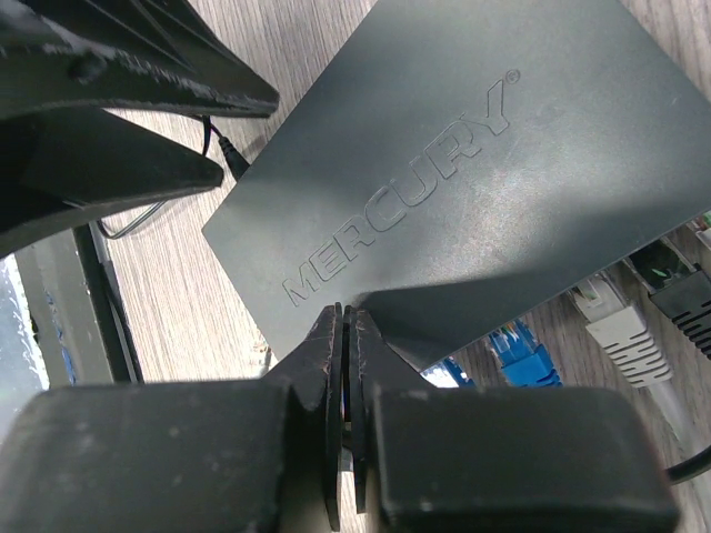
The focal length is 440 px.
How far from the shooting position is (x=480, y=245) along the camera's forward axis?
12.1 cm

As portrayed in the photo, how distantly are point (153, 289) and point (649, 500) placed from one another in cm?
27.3

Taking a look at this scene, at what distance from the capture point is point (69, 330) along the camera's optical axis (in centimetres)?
33.2

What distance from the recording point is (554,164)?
0.106 meters

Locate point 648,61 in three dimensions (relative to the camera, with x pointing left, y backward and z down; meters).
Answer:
(-0.062, -0.092, -0.044)

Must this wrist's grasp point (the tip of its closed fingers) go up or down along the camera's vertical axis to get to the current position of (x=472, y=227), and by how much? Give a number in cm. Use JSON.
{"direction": "up", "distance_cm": 2.9}

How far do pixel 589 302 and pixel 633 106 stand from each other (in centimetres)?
4.7

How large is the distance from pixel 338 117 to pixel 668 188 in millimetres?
92

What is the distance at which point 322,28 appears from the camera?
0.165 meters

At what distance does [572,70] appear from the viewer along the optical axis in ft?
0.330

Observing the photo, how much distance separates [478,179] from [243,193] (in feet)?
0.304

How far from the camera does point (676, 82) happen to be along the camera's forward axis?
0.295 feet

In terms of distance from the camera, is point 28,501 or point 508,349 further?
point 508,349

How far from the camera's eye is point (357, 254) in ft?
0.477

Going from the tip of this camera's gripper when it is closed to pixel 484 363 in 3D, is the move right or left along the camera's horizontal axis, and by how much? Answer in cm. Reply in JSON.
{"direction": "right", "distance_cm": 4.8}

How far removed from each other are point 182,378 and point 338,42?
208 millimetres

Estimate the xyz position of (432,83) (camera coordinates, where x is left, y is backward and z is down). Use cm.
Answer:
(-2.1, -12.0, -5.0)

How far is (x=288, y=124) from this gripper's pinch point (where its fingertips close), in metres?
0.070

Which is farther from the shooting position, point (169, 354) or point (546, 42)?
point (169, 354)

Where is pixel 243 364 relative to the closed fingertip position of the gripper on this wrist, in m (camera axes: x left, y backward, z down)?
(0.057, -0.080, 0.034)

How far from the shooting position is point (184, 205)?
0.231m

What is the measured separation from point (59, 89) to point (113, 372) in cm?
26.3

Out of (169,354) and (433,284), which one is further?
(169,354)

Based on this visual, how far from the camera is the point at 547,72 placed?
104mm

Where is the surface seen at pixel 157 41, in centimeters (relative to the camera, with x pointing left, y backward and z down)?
(6.0, -12.8, -6.7)

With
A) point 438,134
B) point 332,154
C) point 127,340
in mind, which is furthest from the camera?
point 127,340

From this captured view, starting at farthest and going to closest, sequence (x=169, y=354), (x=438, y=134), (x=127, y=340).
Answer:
(x=127, y=340) > (x=169, y=354) > (x=438, y=134)
